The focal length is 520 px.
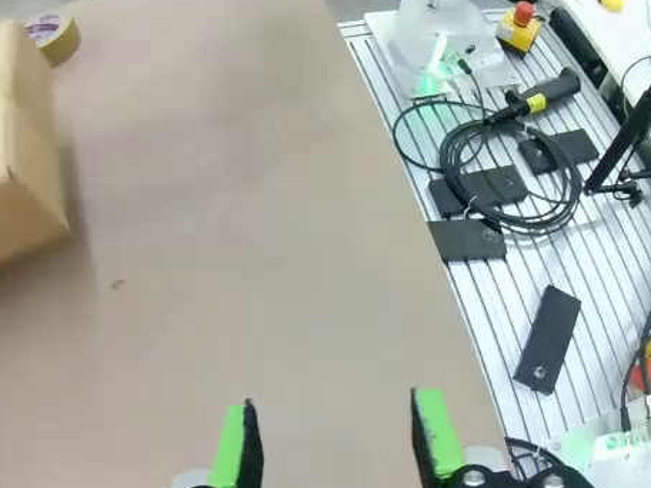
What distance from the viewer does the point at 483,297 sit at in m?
0.71

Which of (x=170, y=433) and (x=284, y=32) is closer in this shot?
(x=170, y=433)

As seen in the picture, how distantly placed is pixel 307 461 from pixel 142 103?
19.91 inches

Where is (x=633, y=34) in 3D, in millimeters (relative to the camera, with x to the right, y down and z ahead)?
(658, -449, 903)

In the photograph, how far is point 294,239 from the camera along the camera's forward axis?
570mm

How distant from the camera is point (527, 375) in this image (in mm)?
642

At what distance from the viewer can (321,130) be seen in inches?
25.31

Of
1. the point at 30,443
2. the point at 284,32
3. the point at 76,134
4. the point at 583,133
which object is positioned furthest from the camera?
the point at 583,133

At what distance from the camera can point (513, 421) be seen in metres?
0.63

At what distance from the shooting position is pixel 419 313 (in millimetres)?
537

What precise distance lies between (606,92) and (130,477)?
1.04m

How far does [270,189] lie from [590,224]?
52.4 centimetres

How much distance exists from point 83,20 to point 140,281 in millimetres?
514

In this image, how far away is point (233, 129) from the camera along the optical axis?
0.64 meters

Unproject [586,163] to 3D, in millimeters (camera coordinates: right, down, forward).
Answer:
(454, -144, 817)

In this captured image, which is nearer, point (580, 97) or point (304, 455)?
point (304, 455)

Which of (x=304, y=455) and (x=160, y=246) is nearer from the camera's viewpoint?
(x=304, y=455)

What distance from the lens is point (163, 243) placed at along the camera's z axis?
1.847 ft

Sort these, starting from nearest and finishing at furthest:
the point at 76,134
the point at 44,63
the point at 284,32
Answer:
1. the point at 44,63
2. the point at 76,134
3. the point at 284,32

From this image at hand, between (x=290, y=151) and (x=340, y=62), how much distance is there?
0.18 metres

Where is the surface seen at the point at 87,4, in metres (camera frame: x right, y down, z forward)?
(-0.406, -0.427, 0.773)

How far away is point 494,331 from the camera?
0.69 metres

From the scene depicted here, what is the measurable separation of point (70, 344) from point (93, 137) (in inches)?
11.25
